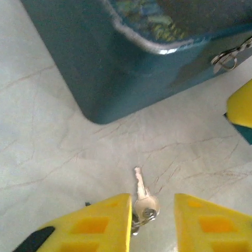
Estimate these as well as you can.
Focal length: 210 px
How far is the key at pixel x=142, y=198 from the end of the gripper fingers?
3 centimetres

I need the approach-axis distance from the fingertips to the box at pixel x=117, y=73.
1 centimetre

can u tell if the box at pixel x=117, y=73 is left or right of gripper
left

